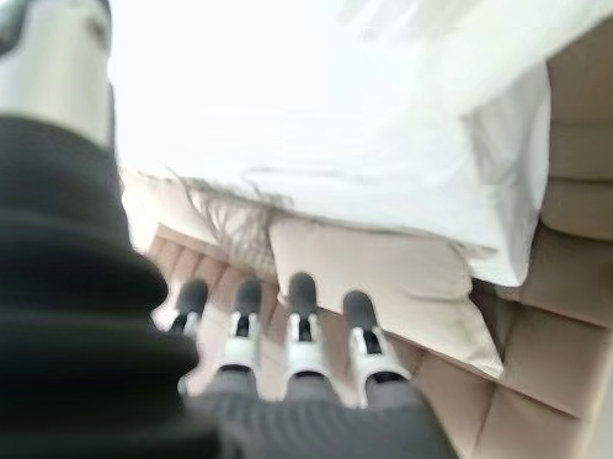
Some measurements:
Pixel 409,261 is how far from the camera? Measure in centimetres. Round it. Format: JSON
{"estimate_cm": 96}
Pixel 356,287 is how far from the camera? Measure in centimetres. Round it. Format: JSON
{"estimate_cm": 109}
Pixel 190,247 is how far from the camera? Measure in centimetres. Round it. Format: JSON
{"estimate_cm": 192}
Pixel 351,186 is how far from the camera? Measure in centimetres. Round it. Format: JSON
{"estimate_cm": 82}
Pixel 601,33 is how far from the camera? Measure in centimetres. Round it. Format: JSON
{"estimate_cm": 55}
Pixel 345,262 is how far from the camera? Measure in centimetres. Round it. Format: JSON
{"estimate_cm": 108}
